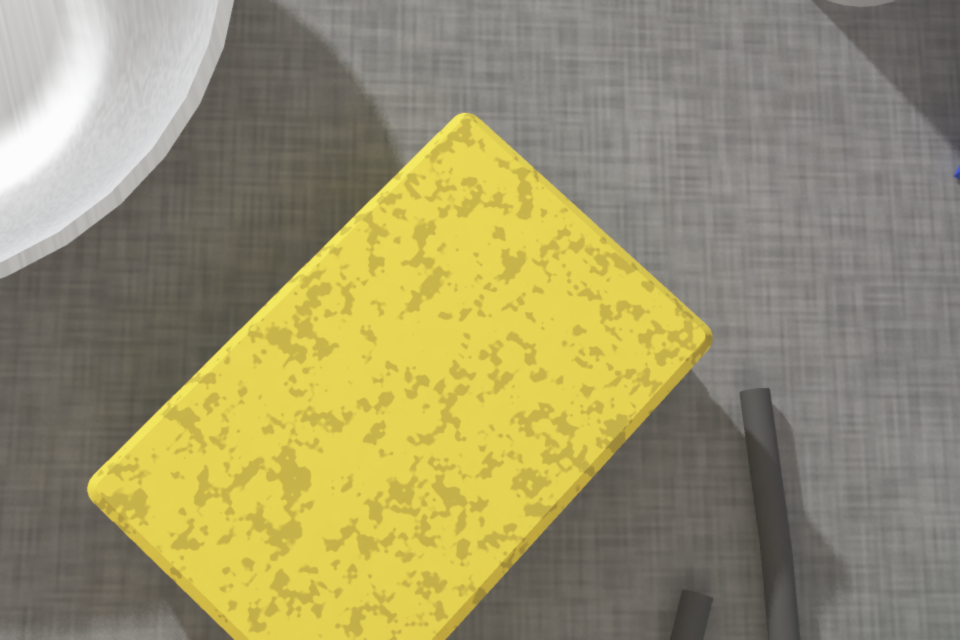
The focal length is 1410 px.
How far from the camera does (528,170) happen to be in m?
0.286

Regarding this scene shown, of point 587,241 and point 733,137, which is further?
point 733,137

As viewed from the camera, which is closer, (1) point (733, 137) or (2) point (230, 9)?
(2) point (230, 9)

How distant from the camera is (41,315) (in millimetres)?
302

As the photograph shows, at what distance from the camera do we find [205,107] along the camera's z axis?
1.031 feet

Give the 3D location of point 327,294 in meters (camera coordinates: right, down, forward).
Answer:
(-0.030, -0.005, 0.277)

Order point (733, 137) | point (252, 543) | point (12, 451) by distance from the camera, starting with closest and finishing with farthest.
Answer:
point (252, 543), point (12, 451), point (733, 137)

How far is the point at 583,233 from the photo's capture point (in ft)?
0.930

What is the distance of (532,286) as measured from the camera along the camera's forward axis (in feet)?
0.920

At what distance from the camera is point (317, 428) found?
271 millimetres

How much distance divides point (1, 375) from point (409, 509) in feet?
0.313

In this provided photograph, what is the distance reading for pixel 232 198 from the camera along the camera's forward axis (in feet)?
1.018

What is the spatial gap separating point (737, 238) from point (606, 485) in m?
0.064

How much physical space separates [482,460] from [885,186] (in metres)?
0.120

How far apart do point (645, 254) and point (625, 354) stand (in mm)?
43

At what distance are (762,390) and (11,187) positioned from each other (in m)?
0.166

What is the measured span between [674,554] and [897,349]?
6.9cm

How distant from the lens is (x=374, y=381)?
274 millimetres

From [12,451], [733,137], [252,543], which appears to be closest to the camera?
[252,543]

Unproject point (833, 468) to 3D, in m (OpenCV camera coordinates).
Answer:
(0.077, 0.032, 0.308)

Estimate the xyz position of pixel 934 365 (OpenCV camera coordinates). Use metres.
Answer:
(0.101, 0.010, 0.315)

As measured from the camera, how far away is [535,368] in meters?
0.277
